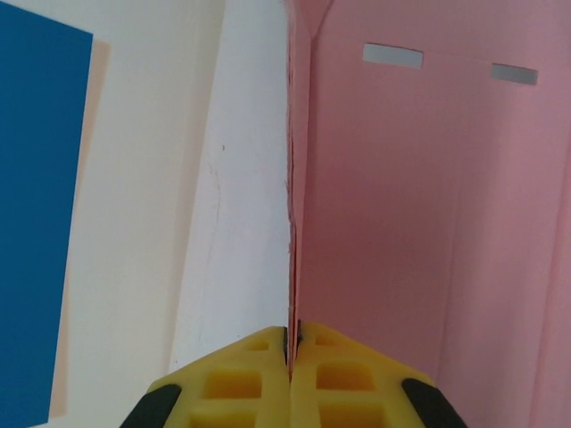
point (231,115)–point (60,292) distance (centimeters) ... 26.1
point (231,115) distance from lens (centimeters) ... 37.1
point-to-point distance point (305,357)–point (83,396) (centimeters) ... 44.3
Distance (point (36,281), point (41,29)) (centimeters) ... 24.5
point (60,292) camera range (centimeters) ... 36.9
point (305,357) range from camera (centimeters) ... 7.3
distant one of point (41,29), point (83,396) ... point (83,396)
